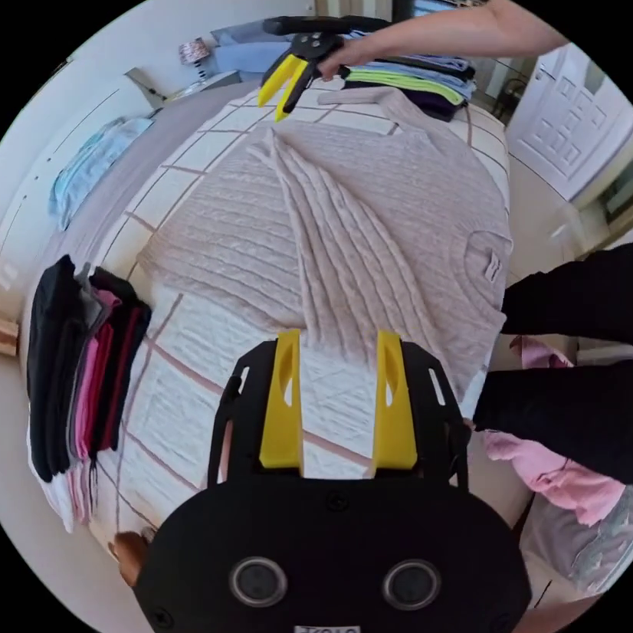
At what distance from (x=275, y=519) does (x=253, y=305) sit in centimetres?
28.7

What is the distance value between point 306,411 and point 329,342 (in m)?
0.095

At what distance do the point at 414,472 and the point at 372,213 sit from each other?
34.9 cm

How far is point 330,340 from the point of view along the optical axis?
277 millimetres

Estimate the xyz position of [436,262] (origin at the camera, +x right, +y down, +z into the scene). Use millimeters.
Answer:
(178, -84, 288)

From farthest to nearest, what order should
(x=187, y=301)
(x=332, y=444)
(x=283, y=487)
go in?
(x=187, y=301), (x=332, y=444), (x=283, y=487)

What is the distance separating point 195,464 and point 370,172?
1.939 ft

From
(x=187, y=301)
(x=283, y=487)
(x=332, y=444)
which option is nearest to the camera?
(x=283, y=487)

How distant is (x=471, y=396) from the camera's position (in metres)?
0.251

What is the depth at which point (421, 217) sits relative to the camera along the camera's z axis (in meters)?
0.311

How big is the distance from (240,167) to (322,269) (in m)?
0.340

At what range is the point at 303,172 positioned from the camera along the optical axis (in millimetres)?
368

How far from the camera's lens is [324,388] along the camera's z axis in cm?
26.5

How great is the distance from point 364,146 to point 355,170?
9.7 centimetres

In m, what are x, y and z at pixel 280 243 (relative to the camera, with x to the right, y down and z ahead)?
(-0.056, -0.114, 0.323)

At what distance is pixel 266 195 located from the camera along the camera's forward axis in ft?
1.182

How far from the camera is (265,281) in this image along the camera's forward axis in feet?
1.018

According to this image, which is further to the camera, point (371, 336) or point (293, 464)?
point (371, 336)

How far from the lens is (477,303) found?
267 mm

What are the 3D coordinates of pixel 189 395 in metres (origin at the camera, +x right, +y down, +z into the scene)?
(-0.200, 0.118, 0.288)

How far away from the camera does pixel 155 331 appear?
12.71 inches

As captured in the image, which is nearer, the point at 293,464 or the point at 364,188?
the point at 293,464

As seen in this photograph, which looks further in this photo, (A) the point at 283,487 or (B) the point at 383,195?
(B) the point at 383,195
